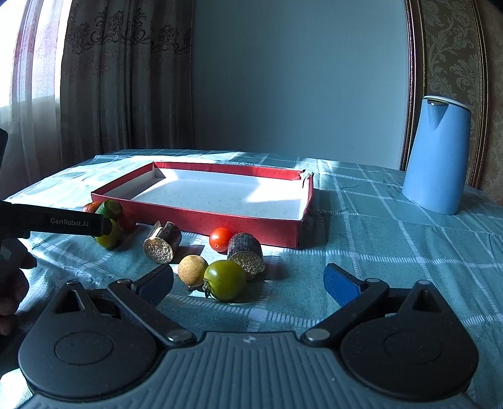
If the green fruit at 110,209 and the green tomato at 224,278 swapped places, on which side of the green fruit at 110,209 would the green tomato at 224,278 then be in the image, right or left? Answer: left
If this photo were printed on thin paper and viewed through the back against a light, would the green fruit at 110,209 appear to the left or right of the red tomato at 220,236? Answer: right
